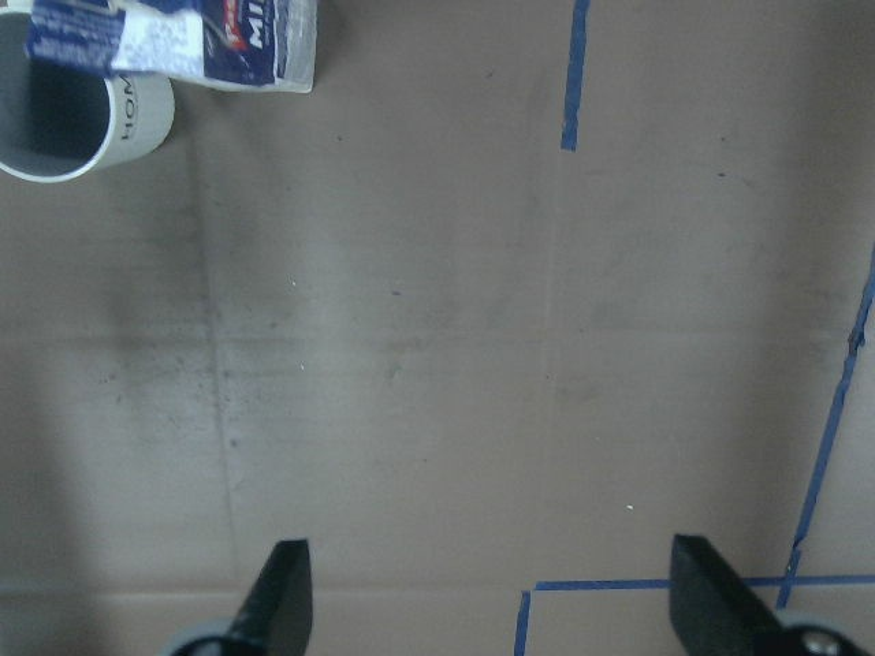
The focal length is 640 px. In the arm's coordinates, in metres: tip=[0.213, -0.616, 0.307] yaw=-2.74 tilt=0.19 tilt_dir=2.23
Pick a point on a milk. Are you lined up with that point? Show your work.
Milk: pixel (204, 48)
Going straight down, the gripper lands at: (438, 289)
Offset right in the picture: about -0.090 m
Offset up in the picture: about 0.136 m
Picture right, in the arm's axes = (cos(yaw), sin(yaw)) = (cos(-2.74), sin(-2.74)) = (-0.920, -0.391)
Picture up, in the arm's axes = (-sin(yaw), cos(yaw)) = (0.391, -0.920)
Move = offset right * picture right + offset up * picture up = -0.090 * (-0.920, -0.391) + 0.136 * (0.391, -0.920) = (0.136, -0.090) m
Target = tip + move = (0.213, -0.616) + (0.136, -0.090) = (0.349, -0.706) m
Length of the move = sqrt(0.136^2 + (-0.090)^2) = 0.163 m
Lined up (within 0.02 m)? 0.163 >= 0.02, so no
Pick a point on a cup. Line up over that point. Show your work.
Cup: pixel (70, 122)
Going straight down, the gripper lands at: (438, 289)
Offset right in the picture: about -0.227 m
Offset up in the picture: about 0.118 m
Picture right, in the arm's axes = (cos(yaw), sin(yaw)) = (cos(-2.74), sin(-2.74)) = (-0.920, -0.391)
Picture up, in the arm's axes = (-sin(yaw), cos(yaw)) = (0.391, -0.920)
Move = offset right * picture right + offset up * picture up = -0.227 * (-0.920, -0.391) + 0.118 * (0.391, -0.920) = (0.255, -0.020) m
Target = tip + move = (0.213, -0.616) + (0.255, -0.020) = (0.468, -0.636) m
Length of the move = sqrt(0.255^2 + (-0.020)^2) = 0.256 m
Lined up to begin with (within 0.02 m)? 0.256 >= 0.02, so no
